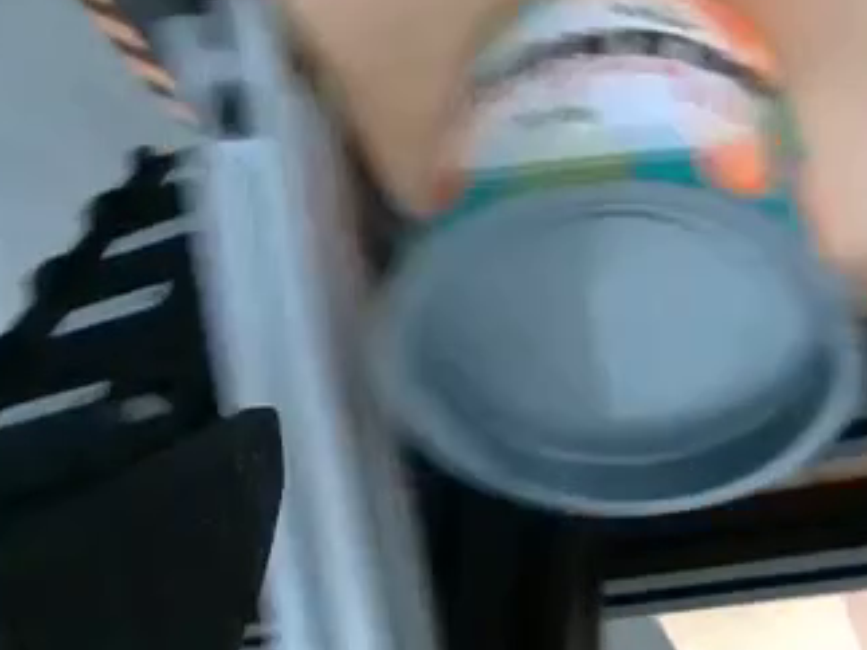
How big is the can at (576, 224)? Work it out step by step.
Real size ≈ 8.0 cm
Edge pixels: (510, 26), (671, 510)
Apparent size = √((671 - 510)² + (510 - 26)²) = 510 px
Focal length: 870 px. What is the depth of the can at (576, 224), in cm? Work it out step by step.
Depth = focal length · real size / apparent size = 870 · 8.0 / 510 = 13.6 cm
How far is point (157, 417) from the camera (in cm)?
25.8
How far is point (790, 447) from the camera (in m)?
0.127
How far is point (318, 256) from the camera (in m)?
0.153
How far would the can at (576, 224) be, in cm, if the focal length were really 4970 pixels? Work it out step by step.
Depth = focal length · real size / apparent size = 4970 · 8.0 / 510 = 78.0 cm
